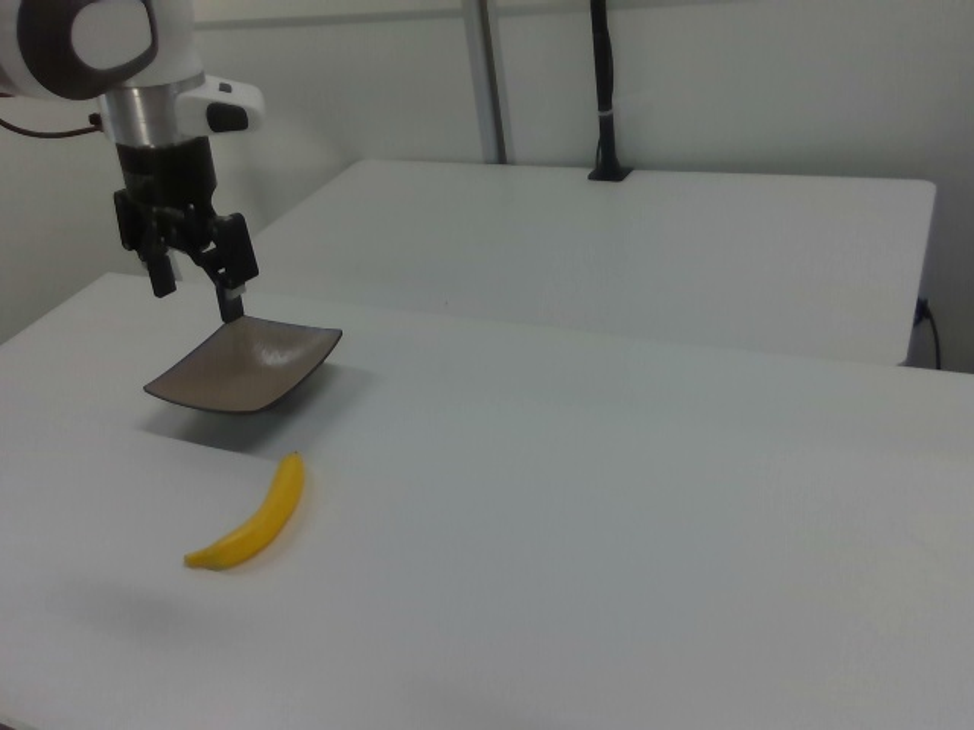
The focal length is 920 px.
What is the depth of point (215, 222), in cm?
77.7
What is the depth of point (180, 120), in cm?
74.0
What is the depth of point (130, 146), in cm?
76.2
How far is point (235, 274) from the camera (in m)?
0.80
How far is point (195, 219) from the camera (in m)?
0.79
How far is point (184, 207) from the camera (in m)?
0.79
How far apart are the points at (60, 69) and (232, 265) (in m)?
0.21
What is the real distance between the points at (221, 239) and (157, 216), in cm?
7.9
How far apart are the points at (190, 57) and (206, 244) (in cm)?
16.1
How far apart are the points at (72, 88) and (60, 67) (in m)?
0.02
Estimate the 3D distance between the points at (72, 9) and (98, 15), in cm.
1.9
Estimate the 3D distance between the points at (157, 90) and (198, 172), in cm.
7.9
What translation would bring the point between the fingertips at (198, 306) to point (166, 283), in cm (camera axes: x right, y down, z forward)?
-3.5, -2.3, 1.5
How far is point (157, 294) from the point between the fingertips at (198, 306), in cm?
4.5
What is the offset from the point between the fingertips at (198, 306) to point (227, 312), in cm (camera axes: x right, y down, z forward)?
3.7, 0.8, -3.5
